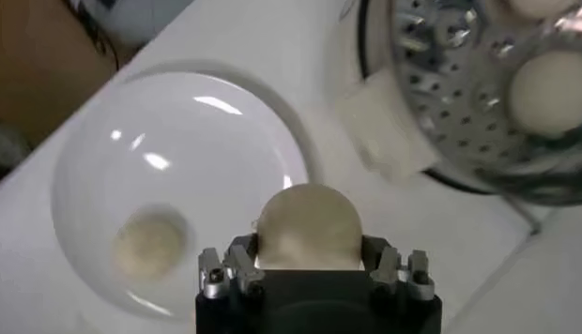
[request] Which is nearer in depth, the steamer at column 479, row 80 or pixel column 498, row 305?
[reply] the steamer at column 479, row 80
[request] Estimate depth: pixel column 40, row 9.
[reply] approximately 106.3 centimeters
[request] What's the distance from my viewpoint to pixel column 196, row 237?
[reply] approximately 41.7 centimeters
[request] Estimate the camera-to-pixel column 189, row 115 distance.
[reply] approximately 40.2 centimeters
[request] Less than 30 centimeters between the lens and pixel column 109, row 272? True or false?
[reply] false
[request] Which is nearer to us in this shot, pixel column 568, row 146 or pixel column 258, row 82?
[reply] pixel column 568, row 146
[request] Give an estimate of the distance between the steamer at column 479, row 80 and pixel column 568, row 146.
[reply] approximately 11.5 centimeters
